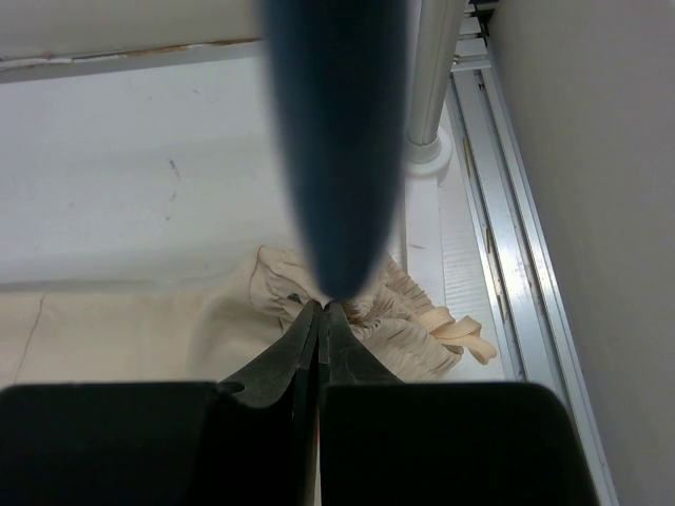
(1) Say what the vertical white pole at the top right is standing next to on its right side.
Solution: The white pole is next to a metal track.
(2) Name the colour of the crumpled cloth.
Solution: Beige
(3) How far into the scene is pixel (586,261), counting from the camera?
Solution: 34 centimetres.
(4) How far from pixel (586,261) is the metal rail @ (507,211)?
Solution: 8 centimetres.
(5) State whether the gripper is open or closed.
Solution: The gripper is closed, with its dark fingertips together.
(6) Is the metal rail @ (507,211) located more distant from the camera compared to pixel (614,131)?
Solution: Yes.
